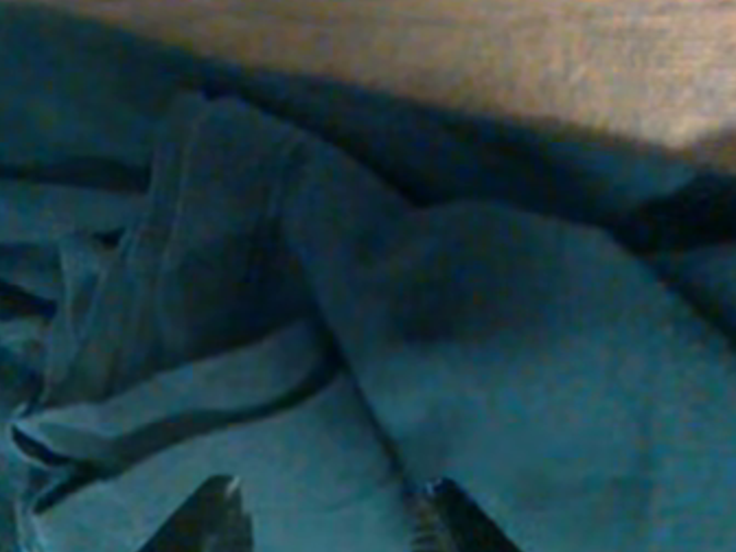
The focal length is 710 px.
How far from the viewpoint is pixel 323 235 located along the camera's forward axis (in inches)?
5.62

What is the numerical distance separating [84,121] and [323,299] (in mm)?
80

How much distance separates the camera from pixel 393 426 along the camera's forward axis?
0.456 ft

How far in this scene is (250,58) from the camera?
162mm

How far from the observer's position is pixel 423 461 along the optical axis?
141mm

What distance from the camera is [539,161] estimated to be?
14.7 centimetres

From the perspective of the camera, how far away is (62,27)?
0.567ft

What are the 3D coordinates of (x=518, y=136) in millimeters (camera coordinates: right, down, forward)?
(31, -29, 148)

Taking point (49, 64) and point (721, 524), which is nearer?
point (721, 524)

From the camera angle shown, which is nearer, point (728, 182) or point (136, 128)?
point (728, 182)

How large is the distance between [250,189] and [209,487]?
77mm

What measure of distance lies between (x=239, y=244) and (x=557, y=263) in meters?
0.064

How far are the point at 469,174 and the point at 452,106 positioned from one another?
1.5 centimetres

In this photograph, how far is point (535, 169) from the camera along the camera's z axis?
147 mm

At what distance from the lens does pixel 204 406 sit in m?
0.146

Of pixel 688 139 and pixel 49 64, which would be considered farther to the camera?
pixel 49 64

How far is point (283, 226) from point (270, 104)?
0.032 m

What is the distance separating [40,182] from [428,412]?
0.110 metres

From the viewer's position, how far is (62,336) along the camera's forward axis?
170mm

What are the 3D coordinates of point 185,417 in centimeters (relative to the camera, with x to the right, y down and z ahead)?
(-3.8, 2.9, 14.6)

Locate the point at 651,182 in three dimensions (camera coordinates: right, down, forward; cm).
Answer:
(5.5, -1.8, 14.2)
